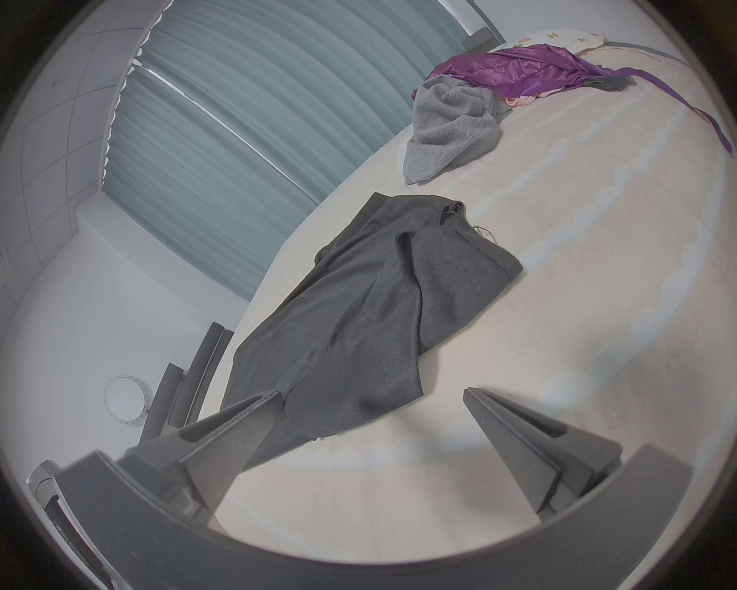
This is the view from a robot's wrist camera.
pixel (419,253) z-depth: 17.9 cm
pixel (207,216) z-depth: 152.2 cm
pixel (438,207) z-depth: 19.5 cm
